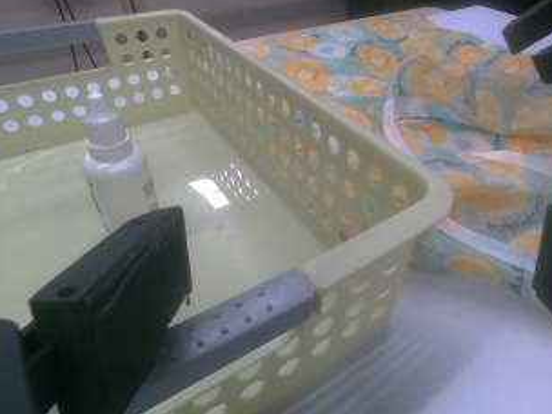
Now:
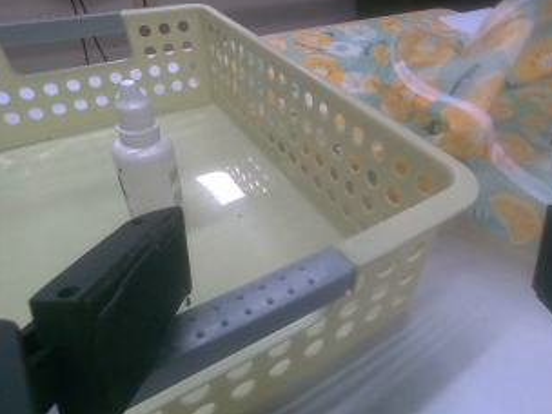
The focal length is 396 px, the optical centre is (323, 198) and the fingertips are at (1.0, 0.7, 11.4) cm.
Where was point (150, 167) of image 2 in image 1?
[122, 181]
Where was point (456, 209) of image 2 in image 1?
[428, 224]
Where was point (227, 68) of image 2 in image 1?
[207, 75]
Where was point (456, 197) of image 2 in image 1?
[429, 210]
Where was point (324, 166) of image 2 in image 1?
[303, 175]
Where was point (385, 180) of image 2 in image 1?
[362, 190]
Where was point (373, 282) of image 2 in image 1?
[346, 299]
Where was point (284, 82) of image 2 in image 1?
[261, 90]
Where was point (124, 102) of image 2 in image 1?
[92, 116]
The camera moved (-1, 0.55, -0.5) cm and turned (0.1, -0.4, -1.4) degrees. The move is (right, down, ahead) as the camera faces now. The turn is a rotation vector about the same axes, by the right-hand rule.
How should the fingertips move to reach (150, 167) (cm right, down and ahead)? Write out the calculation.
In image 1: (122, 181)
Lens distortion: small
With the camera's turn undone = (122, 181) rotated by (-0.1, 0.4, 1.4) degrees = (126, 177)
Disparity in x = 126 - 150 = -24 px
Pixels from centre = 126 - 323 = -197 px
Depth = (focal length * move right - pixels from centre * move ahead) / disparity = (396 * (-1) - (-197) * (-0.5)) / (-24) = (-396 - 98.5) / (-24) = -494.5 / (-24) = 20.6 cm
Right of the camera = (x - centre x) * depth / focal length = (150 - 323) * 20.6 / 396 = -9.0 cm
Down from the camera = (y - centre y) * depth / focal length = (167 - 198) * 20.6 / 396 = -1.6 cm
Offset = (right, down, depth) - fingertips = (-9.0, -1.6, 20.6) - (1.0, 0.7, 11.4) = (-10.0, -2.3, 9.2) cm
Would closing now pinch that exact spot? no
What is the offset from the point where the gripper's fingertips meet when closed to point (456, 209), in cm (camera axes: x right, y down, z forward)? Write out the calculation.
In image 1: (428, 224)
Lens distortion: small
With the camera's turn undone = (428, 224) rotated by (-0.1, 0.4, 1.4) degrees = (430, 227)
Disparity in x = 430 - 456 = -26 px
Pixels from centre = 430 - 323 = 107 px
Depth = (focal length * move right - pixels from centre * move ahead) / disparity = (396 * (-1) - 107 * (-0.5)) / (-26) = (-396 - (-53.5)) / (-26) = -342.5 / (-26) = 13.2 cm
Right of the camera = (x - centre x) * depth / focal length = (456 - 323) * 13.2 / 396 = 4.4 cm
Down from the camera = (y - centre y) * depth / focal length = (209 - 198) * 13.2 / 396 = 0.4 cm
Offset = (right, down, depth) - fingertips = (4.4, 0.4, 13.2) - (1.0, 0.7, 11.4) = (3.4, -0.3, 1.8) cm
Would closing now pinch that exact spot? no
